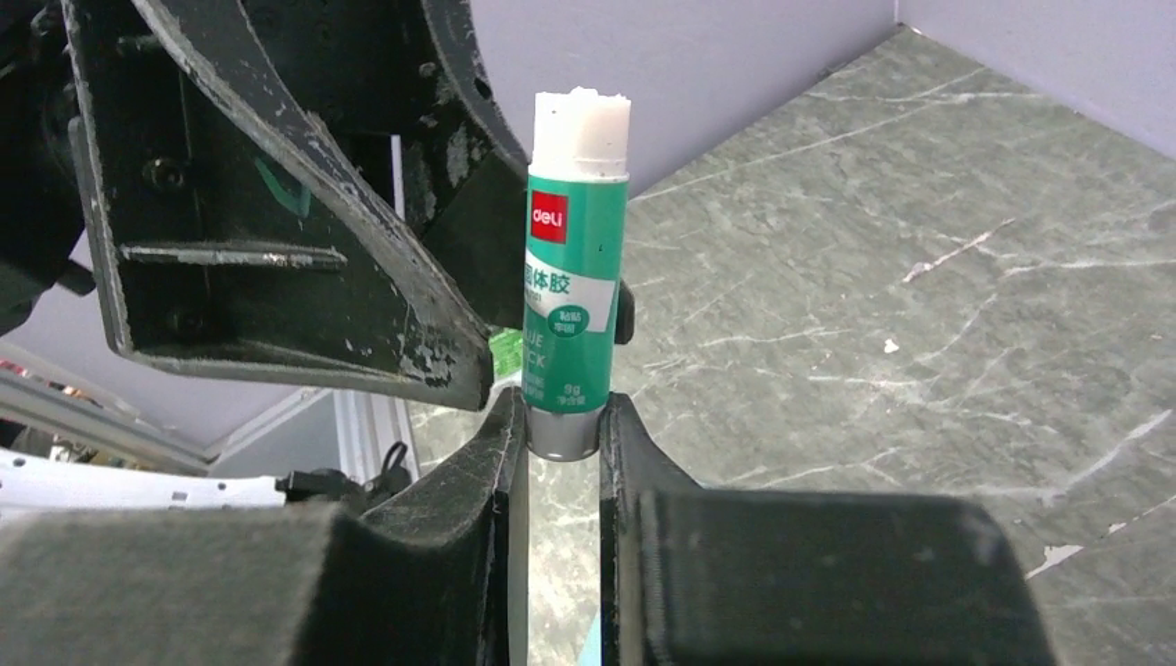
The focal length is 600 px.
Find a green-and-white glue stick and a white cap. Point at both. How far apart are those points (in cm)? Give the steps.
Green-and-white glue stick: pixel (577, 190), depth: about 11.0 cm
White cap: pixel (581, 118), depth: about 10.7 cm
Difference in the image plane: about 1.2 cm
Depth difference = 11.0 - 10.7 = 0.3 cm
Total distance = sqrt(difference in the image plane^2 + depth difference^2) = sqrt(1.2^2 + 0.3^2) = 1.2 cm
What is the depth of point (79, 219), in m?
0.209
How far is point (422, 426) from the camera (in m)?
0.644
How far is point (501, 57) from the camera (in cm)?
57.0
